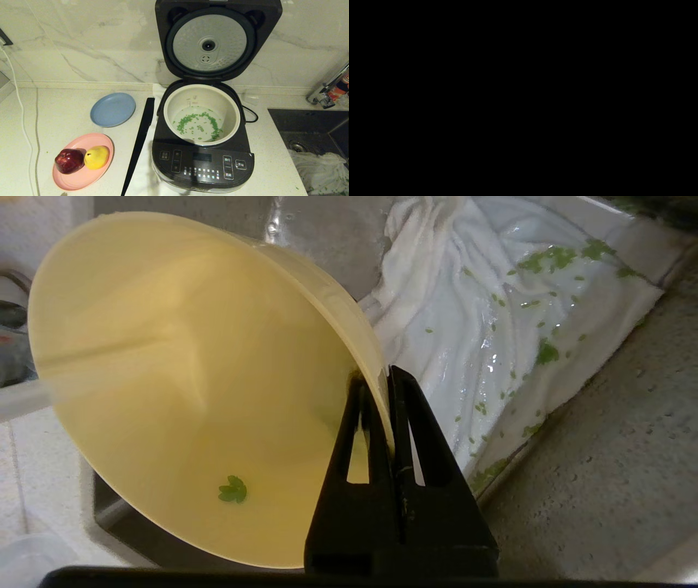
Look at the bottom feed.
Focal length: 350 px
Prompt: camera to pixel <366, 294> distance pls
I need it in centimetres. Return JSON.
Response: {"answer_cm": 39.7}

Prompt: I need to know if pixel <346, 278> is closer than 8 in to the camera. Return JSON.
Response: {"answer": false}

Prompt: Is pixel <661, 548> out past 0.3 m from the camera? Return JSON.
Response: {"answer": false}

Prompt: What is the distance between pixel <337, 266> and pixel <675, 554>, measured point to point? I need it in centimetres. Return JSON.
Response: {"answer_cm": 37.3}

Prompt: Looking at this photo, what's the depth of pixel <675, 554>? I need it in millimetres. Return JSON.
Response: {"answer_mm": 188}

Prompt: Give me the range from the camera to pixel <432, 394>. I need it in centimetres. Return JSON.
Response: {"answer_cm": 40.8}

